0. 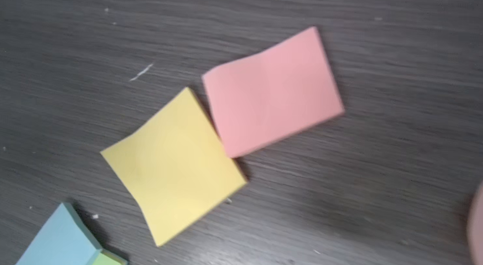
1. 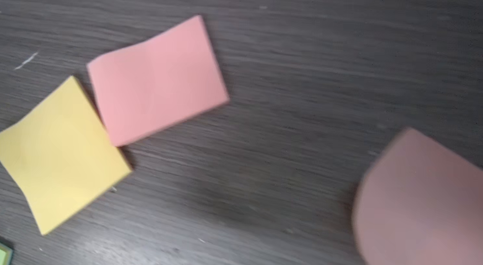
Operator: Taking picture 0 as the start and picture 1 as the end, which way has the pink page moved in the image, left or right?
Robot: left
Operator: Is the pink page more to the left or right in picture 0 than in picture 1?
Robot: right
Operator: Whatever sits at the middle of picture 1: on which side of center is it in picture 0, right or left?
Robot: right
